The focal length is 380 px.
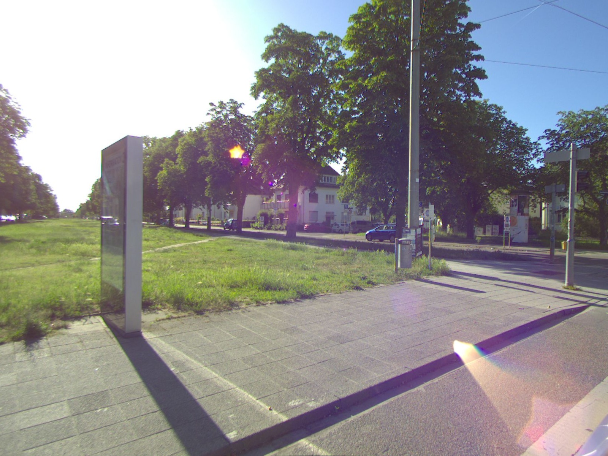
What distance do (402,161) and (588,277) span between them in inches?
360

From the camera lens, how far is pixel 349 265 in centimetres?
1159

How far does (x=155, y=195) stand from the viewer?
2225 inches

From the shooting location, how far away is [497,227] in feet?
167

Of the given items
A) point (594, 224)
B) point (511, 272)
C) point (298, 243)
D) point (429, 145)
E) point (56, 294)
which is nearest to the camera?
point (56, 294)

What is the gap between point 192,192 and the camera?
140 feet

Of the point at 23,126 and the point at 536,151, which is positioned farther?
the point at 23,126

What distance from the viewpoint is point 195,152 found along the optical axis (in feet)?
144

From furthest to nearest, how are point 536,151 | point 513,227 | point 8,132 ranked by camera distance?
point 8,132
point 536,151
point 513,227

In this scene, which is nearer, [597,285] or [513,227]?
[597,285]

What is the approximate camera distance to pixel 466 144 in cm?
1587

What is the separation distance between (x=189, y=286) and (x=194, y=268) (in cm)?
353

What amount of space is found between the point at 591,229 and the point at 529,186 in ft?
62.4

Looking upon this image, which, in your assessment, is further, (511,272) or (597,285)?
(511,272)

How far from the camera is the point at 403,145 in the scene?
16.7 m

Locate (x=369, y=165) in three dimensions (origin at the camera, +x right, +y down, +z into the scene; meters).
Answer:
(2.92, -2.70, 16.75)

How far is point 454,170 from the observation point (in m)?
15.7

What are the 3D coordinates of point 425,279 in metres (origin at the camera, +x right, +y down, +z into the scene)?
(2.96, 1.20, 9.11)

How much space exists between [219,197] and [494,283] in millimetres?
32284

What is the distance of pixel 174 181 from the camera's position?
42417mm

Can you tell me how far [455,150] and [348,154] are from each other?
4948 millimetres

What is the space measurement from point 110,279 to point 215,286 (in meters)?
2.28

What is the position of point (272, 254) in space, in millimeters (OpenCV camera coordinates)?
(-1220, 984, 14741)
